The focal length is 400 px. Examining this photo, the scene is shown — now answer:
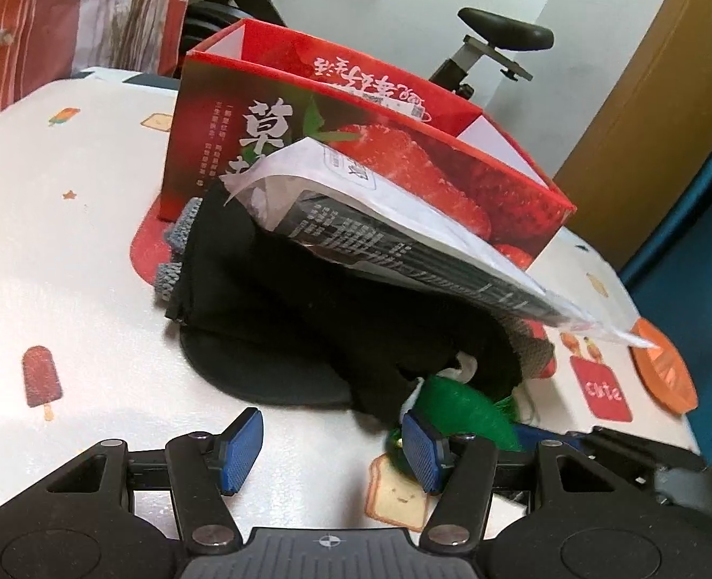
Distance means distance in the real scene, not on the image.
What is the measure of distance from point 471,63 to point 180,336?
0.961 m

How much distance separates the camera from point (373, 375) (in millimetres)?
205

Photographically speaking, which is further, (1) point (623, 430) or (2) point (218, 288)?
(1) point (623, 430)

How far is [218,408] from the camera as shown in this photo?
18.6 cm

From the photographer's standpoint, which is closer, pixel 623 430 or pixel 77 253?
pixel 77 253

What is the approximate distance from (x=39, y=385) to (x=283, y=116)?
0.658 ft

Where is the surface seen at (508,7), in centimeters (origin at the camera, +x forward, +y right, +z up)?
(94.5, 48.2, 88.1)

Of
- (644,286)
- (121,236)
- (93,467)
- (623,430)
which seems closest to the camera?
(93,467)

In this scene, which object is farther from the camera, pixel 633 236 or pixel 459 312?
pixel 633 236

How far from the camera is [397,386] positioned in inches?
7.96

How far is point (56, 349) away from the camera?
164 millimetres

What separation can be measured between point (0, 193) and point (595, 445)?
44.8 cm

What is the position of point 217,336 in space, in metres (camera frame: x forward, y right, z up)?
(0.199, -0.072, -0.024)

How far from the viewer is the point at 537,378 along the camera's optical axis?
12.47 inches

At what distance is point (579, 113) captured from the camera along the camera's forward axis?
739 millimetres

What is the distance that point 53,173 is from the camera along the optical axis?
0.816 ft

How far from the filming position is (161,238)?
250mm

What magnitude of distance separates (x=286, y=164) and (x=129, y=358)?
0.130m

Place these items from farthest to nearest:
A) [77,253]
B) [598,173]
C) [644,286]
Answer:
[598,173], [644,286], [77,253]

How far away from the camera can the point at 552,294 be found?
0.190 metres

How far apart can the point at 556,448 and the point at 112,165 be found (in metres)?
0.357

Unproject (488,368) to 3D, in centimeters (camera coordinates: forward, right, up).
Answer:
(25.9, 9.1, -5.2)

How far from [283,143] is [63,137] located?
9.67 inches
